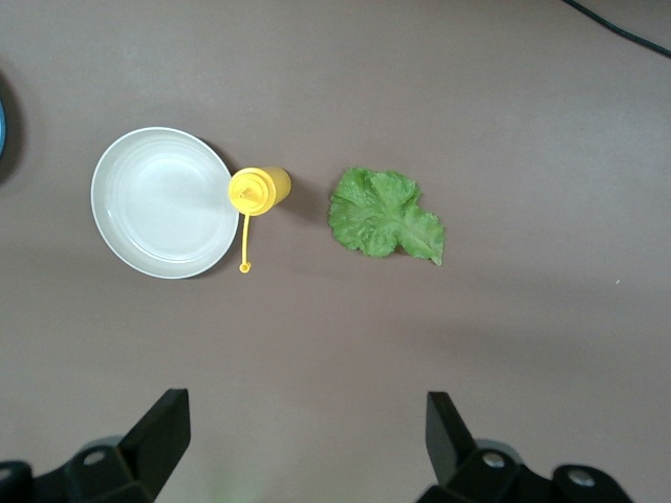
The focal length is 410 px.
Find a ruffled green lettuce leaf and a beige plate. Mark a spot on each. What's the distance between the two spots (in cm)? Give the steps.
Ruffled green lettuce leaf: pixel (384, 216), depth: about 52.6 cm
Beige plate: pixel (163, 203), depth: about 54.6 cm
Offset in the image plane: about 29.7 cm
Depth offset = 54.6 - 52.6 = 2.0 cm
Straight-line distance = sqrt(offset in the image plane^2 + depth offset^2) = sqrt(29.7^2 + 2.0^2) = 29.8 cm
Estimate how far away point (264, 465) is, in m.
0.637
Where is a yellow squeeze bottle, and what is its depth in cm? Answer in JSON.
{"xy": [258, 191], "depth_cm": 38.9}
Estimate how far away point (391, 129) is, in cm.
51.2
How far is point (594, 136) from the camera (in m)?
0.498
